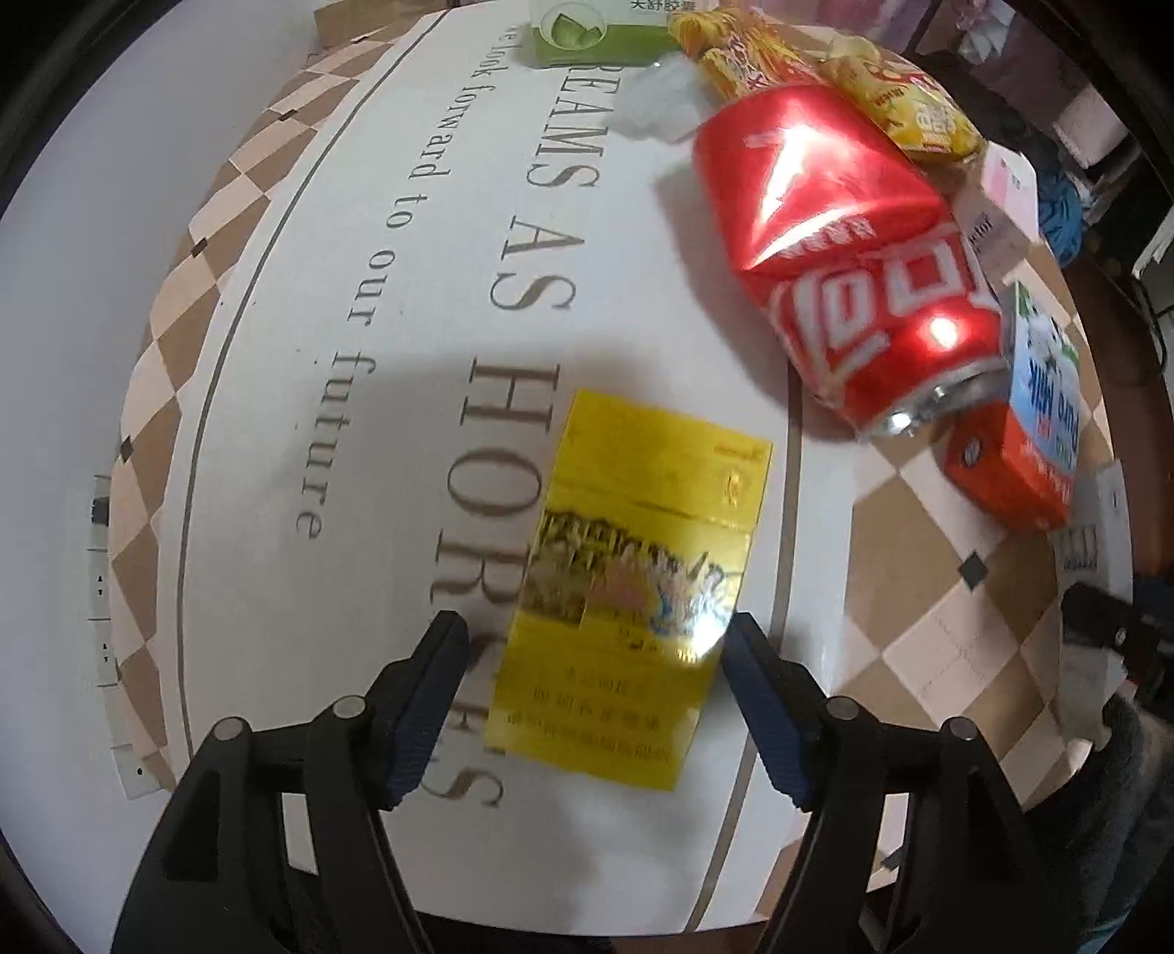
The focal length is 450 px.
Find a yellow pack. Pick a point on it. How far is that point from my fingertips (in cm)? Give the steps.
Where the fingertips would meet: pixel (589, 614), depth ≈ 13.1 cm
Yellow pack: pixel (654, 498), depth ≈ 10.8 cm
Forward = object depth - fingertip depth = 10.8 - 13.1 = -2.3 cm
Right of the fingertips ≈ 1.6 cm
Down from the fingertips ≈ -3.4 cm
Total distance = √(forward² + right² + down²) = √((-2.3)² + 1.6² + (-3.4)²) = 4.4 cm
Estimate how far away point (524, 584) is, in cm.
10.7
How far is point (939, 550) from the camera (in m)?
0.113
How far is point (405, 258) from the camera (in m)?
0.133
